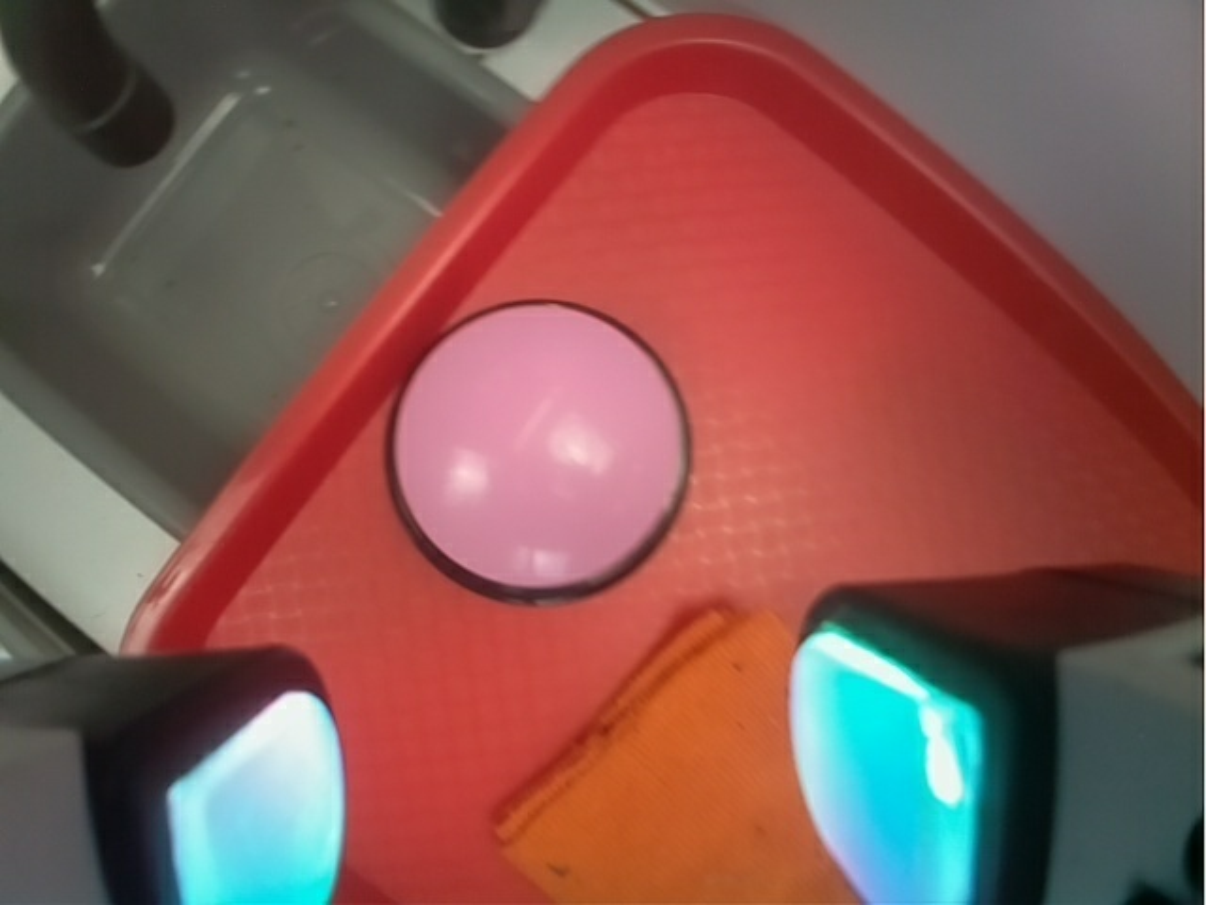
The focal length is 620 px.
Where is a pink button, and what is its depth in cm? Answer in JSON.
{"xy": [539, 451], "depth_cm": 15.0}
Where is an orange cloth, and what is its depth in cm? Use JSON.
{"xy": [698, 794], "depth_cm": 17.0}
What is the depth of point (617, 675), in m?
0.181
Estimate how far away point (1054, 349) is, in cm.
19.0
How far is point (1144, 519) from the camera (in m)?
0.191
